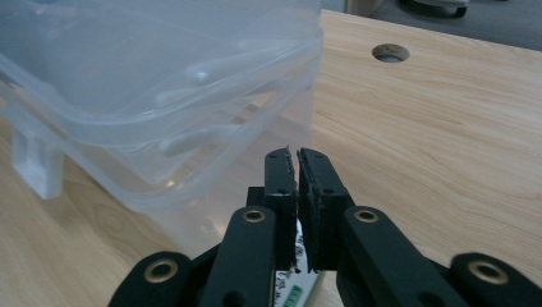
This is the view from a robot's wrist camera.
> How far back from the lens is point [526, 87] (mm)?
It's 316 mm away.
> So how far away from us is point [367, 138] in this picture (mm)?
That's 291 mm.
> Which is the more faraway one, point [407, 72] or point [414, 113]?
Point [407, 72] is the farther one.
